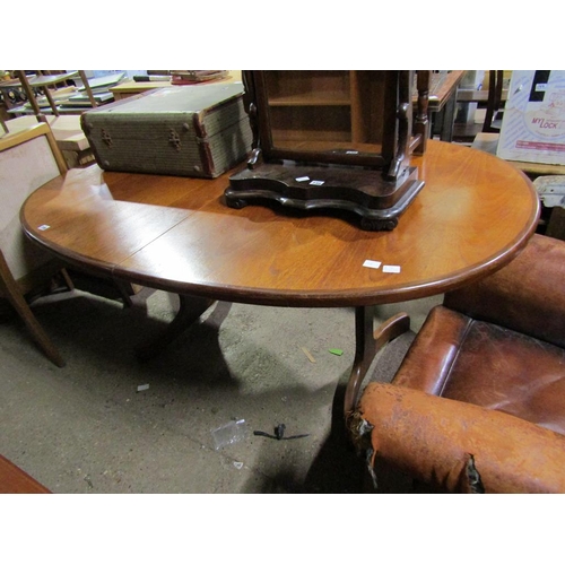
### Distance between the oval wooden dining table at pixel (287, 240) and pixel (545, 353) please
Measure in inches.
33.5 in

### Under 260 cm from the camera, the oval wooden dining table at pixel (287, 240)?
yes

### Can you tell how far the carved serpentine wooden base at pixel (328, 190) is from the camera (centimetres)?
149.4 cm

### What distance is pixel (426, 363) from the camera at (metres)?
1.576 m

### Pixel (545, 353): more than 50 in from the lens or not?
yes

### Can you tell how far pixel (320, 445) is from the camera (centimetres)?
204.6 cm

